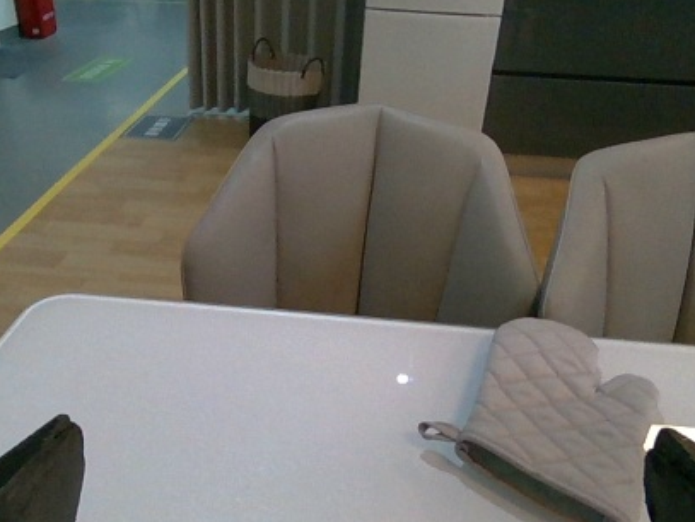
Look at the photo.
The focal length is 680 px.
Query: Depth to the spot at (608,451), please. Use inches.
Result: Roughly 22.2 in.
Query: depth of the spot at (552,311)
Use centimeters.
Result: The spot at (552,311) sits about 81.7 cm away.
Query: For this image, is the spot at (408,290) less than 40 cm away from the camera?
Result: no
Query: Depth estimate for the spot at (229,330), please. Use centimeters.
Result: The depth is 77.2 cm.
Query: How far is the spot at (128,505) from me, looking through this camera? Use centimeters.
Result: Its depth is about 51.7 cm.
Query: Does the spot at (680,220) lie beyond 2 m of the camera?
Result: no
